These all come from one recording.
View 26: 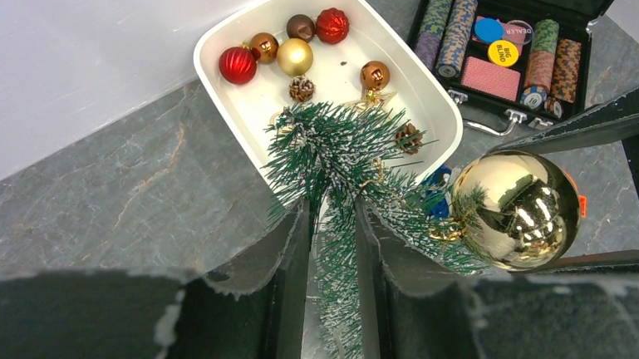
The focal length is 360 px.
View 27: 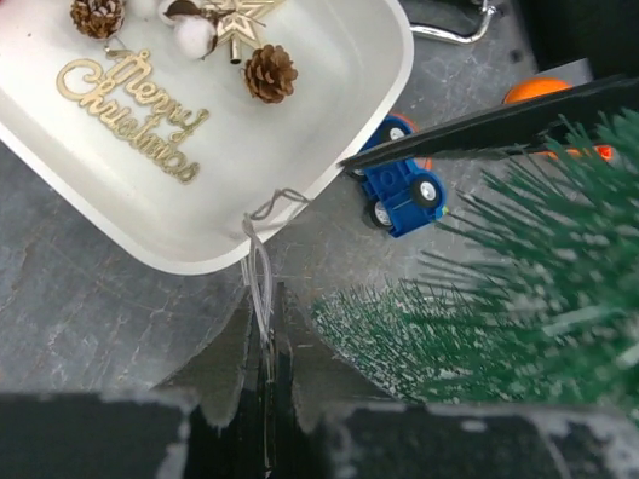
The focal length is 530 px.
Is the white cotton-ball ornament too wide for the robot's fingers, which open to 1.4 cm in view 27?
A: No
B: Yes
B
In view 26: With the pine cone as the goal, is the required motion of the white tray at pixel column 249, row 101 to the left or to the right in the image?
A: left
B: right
B
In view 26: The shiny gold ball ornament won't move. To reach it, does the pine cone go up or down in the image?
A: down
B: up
B
